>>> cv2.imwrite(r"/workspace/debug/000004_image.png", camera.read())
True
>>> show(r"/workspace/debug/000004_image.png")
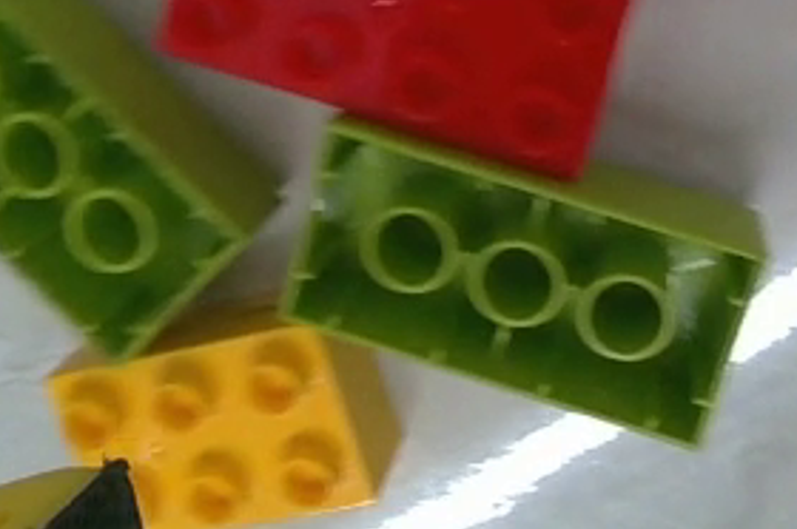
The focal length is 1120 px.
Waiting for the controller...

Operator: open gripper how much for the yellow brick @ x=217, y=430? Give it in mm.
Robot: Approx. 35 millimeters.
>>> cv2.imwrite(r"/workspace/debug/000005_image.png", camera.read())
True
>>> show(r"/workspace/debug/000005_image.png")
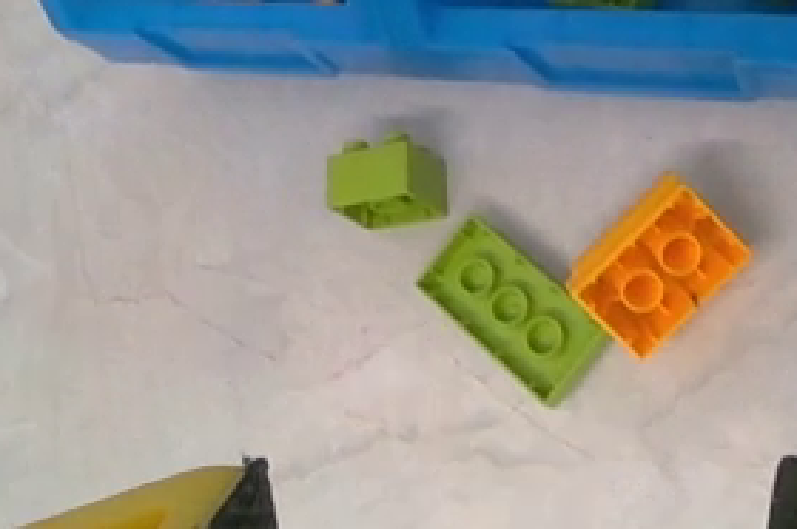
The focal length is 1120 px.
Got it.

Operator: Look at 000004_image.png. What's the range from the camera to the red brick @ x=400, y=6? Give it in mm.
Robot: Approx. 154 millimeters.
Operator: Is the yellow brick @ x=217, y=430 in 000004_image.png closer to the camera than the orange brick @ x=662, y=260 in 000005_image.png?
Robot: Yes.
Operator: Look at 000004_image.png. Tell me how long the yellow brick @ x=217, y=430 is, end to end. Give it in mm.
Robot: Approx. 51 millimeters.
